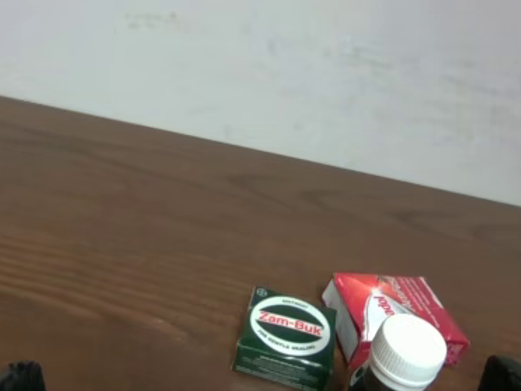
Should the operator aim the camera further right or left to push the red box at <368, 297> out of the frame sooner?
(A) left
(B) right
A
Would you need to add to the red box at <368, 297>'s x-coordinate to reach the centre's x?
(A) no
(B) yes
A
